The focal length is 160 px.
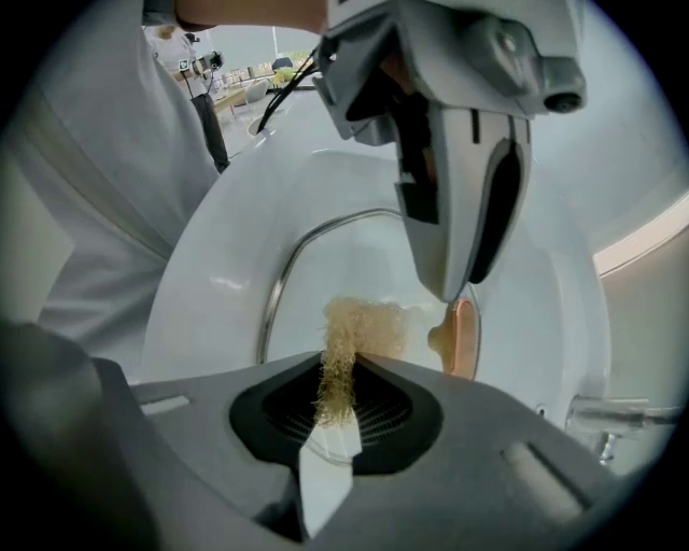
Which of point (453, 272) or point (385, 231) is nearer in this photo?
point (453, 272)

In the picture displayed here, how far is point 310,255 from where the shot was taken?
0.627 feet

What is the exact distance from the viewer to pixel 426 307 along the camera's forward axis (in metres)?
0.222

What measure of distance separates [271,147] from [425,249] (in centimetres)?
18.6

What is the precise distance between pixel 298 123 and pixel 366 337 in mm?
261

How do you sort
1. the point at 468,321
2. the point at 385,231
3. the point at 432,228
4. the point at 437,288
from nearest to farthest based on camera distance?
1. the point at 432,228
2. the point at 437,288
3. the point at 468,321
4. the point at 385,231

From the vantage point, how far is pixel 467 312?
0.116 metres

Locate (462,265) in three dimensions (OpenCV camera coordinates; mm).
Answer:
(58, -3, 69)

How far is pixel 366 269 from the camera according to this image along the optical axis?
8.29 inches

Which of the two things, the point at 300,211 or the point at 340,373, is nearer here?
the point at 340,373

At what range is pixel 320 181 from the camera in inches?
7.05

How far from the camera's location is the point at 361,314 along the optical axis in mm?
121

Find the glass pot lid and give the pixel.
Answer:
(323, 268)

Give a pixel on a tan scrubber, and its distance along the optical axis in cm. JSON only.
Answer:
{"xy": [361, 327], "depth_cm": 11.8}

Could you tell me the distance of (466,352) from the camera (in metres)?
0.106

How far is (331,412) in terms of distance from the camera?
0.080 m

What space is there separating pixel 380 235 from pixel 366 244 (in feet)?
0.079

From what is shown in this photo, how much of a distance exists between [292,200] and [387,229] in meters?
0.126

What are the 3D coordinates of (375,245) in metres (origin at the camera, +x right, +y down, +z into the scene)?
(0.043, -0.035, 0.213)
